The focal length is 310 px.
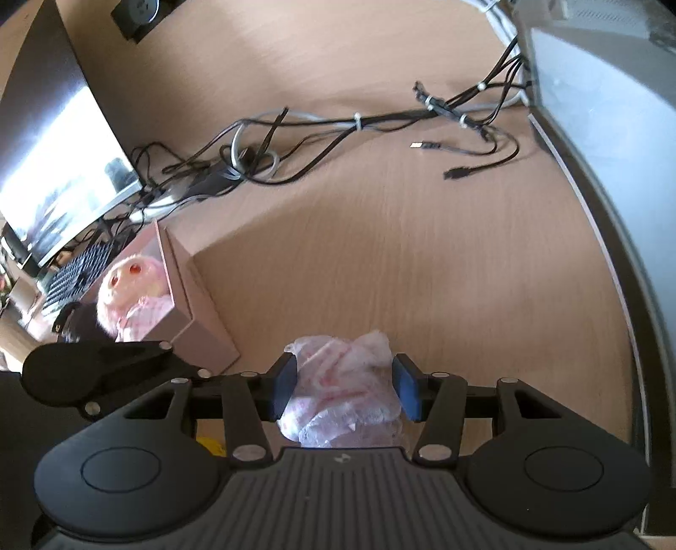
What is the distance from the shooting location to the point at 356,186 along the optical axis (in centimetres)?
30.8

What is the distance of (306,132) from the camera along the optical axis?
0.410 m

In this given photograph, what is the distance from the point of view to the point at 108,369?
115 mm

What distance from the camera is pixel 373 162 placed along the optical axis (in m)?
0.327

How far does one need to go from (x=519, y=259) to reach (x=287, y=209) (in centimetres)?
23.9

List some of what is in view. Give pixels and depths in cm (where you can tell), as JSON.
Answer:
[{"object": "pink doll", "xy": [140, 290], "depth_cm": 24.5}, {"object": "wooden desk", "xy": [380, 236], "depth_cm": 25.0}, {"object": "grey computer case", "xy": [599, 140]}, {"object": "crumpled pink-and-white plastic wrapper", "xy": [344, 389], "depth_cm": 12.7}]

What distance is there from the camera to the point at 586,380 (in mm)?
123

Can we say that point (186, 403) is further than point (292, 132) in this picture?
No

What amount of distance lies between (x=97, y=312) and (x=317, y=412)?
26.1cm

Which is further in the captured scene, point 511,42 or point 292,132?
point 292,132

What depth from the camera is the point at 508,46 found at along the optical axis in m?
0.227

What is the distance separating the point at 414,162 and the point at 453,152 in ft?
0.139

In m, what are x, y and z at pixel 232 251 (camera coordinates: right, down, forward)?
(-0.117, -0.036, 0.324)

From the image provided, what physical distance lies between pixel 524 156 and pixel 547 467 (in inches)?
11.21

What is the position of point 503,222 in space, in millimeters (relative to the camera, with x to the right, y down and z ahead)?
(118, -46, 209)

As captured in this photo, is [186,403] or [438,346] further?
[438,346]

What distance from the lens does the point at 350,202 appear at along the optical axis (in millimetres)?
297

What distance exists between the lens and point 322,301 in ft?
0.753
